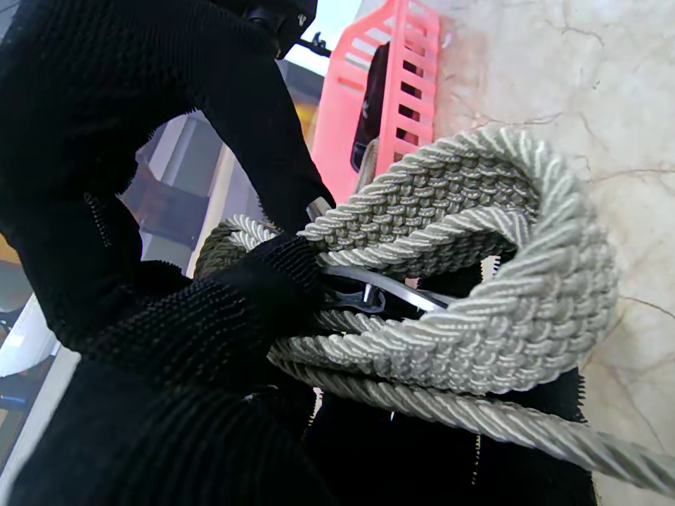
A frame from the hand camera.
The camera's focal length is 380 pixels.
Roughly how far is point column 166, row 334 from point column 257, row 147 in the actual scene?

7.6 centimetres

Depth check: is point column 484, row 63 in front of point column 211, row 134 from the camera's point of view? True or false?

true

What's the depth to point column 393, row 213?

9.4 centimetres

From the camera, how far is point column 578, row 146?

20.4 centimetres

